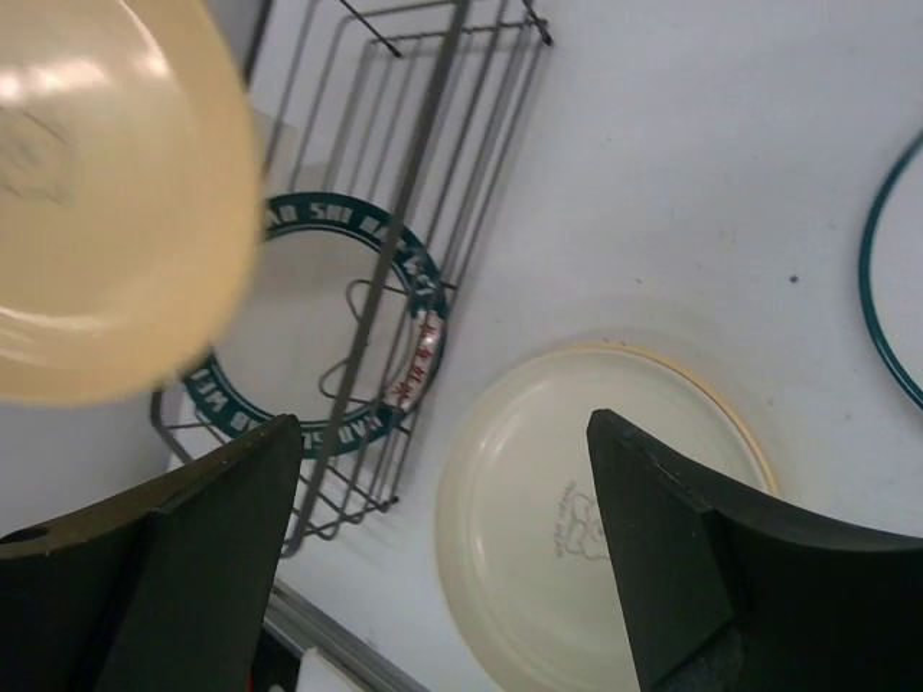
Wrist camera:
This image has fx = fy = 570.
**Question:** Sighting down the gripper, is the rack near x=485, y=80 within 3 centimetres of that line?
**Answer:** nope

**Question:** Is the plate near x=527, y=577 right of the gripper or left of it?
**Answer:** right

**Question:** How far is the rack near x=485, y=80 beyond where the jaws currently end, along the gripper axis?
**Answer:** around 358 millimetres

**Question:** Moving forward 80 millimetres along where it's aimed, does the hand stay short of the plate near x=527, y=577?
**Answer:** nope

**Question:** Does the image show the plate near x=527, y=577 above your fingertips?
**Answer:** nope

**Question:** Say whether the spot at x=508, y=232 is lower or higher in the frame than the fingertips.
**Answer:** higher

